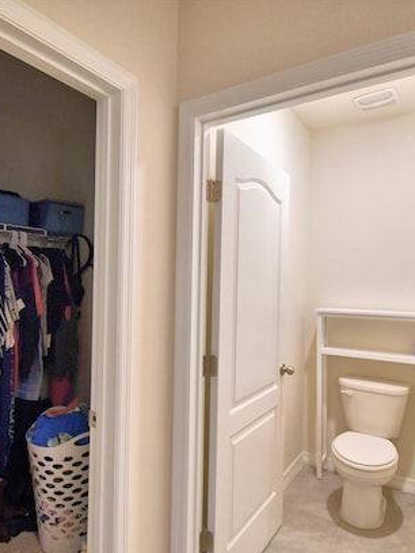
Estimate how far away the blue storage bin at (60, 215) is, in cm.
216.2
